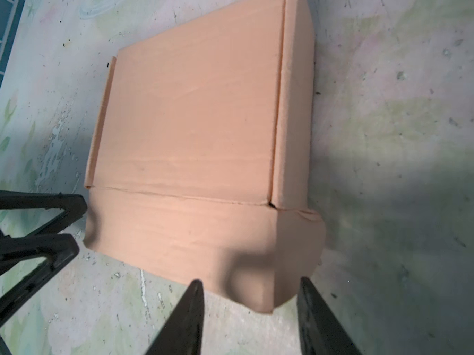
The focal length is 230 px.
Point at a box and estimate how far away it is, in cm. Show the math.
Pixel: (196, 120)
Endpoints: (191, 21), (208, 290)
Size in the image = sqrt((208 - 191)^2 + (290 - 21)^2) = 270 px
True size: about 14.3 cm
Distance = focal length * true size / size in the image = 230 * 14.3 / 270 = 12.2 cm
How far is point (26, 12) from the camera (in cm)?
49.3
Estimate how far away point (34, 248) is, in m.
0.133
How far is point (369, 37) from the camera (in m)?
0.132
